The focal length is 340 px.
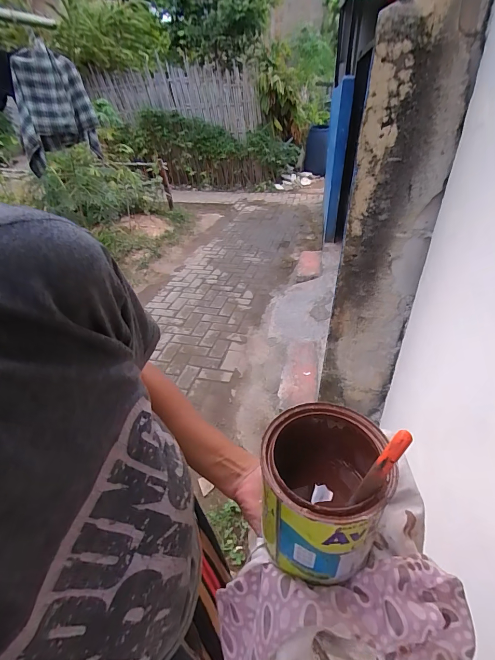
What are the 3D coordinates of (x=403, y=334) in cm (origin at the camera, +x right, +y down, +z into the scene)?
(54.6, 1.5, 120.6)

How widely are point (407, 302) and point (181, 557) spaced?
3.584ft

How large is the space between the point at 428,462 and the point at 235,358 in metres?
1.304

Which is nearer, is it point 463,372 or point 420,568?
point 420,568

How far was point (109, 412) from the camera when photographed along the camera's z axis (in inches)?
7.97

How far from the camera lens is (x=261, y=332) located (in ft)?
8.419

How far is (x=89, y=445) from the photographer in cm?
18.9

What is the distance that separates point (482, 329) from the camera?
3.669ft

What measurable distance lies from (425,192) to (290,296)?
1973mm

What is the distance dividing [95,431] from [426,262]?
1104 millimetres

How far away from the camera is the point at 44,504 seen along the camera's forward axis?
6.78 inches

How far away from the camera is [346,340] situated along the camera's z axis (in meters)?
1.282

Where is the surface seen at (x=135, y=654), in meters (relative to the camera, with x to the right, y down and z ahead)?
(-0.073, 0.211, 0.224)

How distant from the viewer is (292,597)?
27.5 cm

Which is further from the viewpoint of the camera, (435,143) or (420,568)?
(435,143)

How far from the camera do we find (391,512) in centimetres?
33.0

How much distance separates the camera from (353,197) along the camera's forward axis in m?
0.980

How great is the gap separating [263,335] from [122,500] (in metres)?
2.319

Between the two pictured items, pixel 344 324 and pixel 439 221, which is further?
pixel 344 324

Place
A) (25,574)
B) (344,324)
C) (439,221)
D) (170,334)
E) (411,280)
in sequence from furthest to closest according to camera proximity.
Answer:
(170,334), (344,324), (411,280), (439,221), (25,574)

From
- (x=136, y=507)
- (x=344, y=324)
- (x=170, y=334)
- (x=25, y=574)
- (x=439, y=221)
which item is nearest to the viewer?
(x=25, y=574)

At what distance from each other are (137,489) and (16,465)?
0.085 m

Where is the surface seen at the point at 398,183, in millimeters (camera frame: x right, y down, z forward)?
(407, -394, 929)
